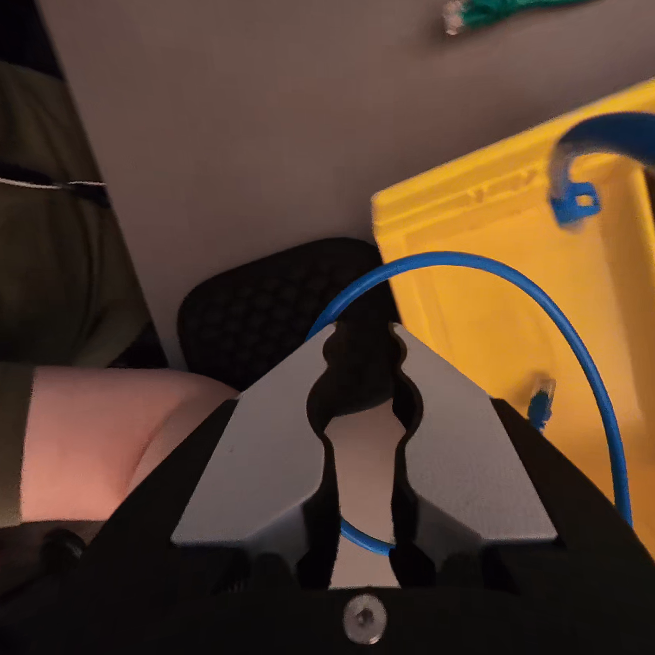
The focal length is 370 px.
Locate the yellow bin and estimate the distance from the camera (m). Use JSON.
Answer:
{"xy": [480, 202], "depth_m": 0.187}

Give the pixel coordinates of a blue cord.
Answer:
(455, 258)

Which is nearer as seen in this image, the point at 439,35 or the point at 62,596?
the point at 62,596

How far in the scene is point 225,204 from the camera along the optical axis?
30.5 centimetres

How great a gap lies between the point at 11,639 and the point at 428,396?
0.654 metres

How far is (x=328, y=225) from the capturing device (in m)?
0.278

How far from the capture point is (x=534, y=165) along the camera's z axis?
0.158 metres

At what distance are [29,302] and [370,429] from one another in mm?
297

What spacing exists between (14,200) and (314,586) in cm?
39.0

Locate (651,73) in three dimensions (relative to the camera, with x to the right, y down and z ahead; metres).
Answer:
(0.183, -0.140, 0.199)

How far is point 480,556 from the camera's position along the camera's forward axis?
57 millimetres

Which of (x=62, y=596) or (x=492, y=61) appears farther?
(x=492, y=61)

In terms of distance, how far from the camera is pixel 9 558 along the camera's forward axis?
1637mm

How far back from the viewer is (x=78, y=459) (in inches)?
9.52

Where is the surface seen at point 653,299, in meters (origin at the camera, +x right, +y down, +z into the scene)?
(0.200, -0.016, 0.205)

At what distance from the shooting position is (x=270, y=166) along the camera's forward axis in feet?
0.945

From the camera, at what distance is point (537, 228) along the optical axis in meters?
0.226

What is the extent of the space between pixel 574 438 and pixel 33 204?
0.461 meters
